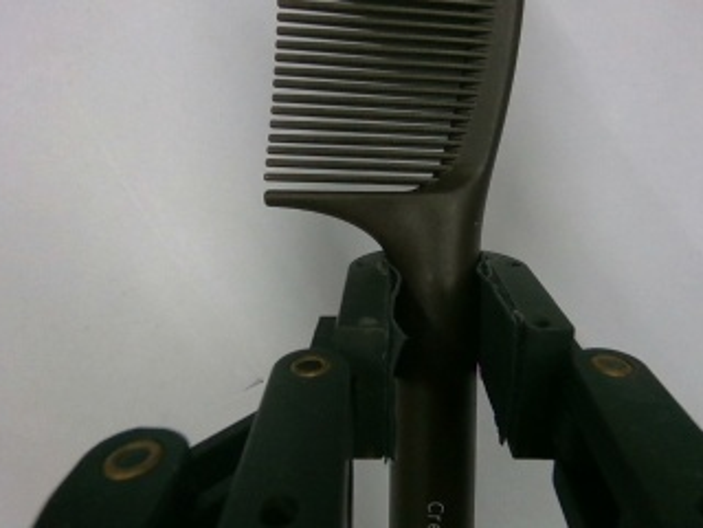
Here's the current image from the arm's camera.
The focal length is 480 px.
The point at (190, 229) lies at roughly 15.3 cm from the camera.
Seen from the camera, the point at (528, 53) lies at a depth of 15.7 cm.
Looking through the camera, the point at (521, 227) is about 15.0 cm away.
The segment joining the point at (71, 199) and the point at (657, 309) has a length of 18.8 cm.
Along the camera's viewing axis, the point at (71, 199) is 15.4 cm out.
